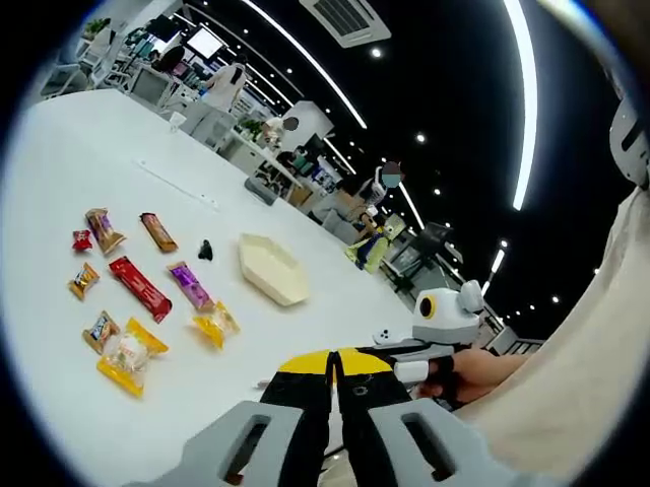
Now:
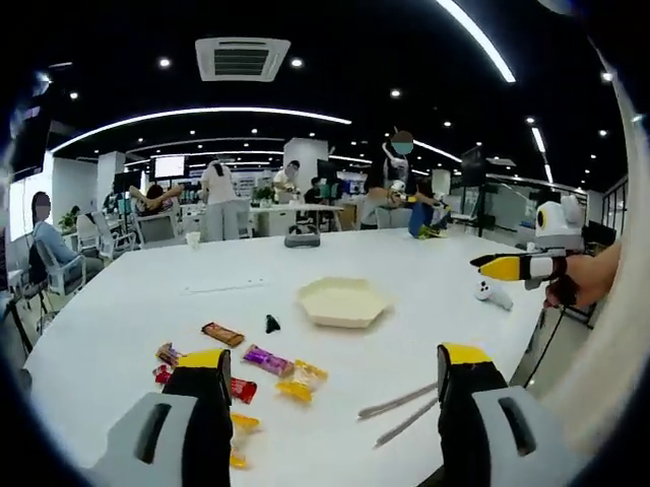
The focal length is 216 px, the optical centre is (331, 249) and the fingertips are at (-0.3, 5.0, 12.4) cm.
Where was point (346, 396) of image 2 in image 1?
[249, 359]
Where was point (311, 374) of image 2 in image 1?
[227, 323]
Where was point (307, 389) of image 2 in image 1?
[221, 335]
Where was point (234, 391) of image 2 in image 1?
[148, 300]
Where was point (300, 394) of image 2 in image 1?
[213, 337]
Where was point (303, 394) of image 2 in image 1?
[216, 338]
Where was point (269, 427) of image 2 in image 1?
[173, 358]
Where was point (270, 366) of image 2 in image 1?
[192, 294]
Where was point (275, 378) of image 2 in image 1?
[192, 309]
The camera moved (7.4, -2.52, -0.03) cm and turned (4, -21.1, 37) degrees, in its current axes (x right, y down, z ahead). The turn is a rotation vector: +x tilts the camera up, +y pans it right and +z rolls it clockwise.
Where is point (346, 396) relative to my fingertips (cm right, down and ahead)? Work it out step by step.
Match in image 1: (249, 359)
Lens distortion: large, but it mostly cancels out here
Corrected for the turn = (249, 359) rotated by (-4, 21.1, -37) degrees = (414, 380)
Shift in x = 414 - 346 = 68 px
Pixels from centre = 414 - 331 = 83 px
Depth = (focal length * move right - pixels from centre * move ahead) / shift = (216 * 7.4 - 83 * (-0.03)) / 68 = (1598.4 - (-2.49)) / 68 = 1600.89 / 68 = 23.5 cm
Right of the camera ~ 2.1 cm
Down from the camera ~ 19.2 cm
Offset = (right, down, depth) - fingertips = (2.1, 19.2, 23.5) - (-0.3, 5.0, 12.4) = (2.4, 14.2, 11.1) cm
Between the fingers? no
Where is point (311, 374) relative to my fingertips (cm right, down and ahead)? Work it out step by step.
Match in image 1: (227, 323)
Lens distortion: large, but it mostly cancels out here
Corrected for the turn = (227, 323) rotated by (-4, 21.1, -37) degrees = (373, 357)
Shift in x = 373 - 311 = 62 px
Pixels from centre = 373 - 331 = 42 px
Depth = (focal length * move right - pixels from centre * move ahead) / shift = (216 * 7.4 - 42 * (-0.03)) / 62 = (1598.4 - (-1.26)) / 62 = 1599.66 / 62 = 25.8 cm
Right of the camera ~ -2.7 cm
Down from the camera ~ 17.0 cm
Offset = (right, down, depth) - fingertips = (-2.7, 17.0, 25.8) - (-0.3, 5.0, 12.4) = (-2.4, 12.0, 13.4) cm
Between the fingers? no
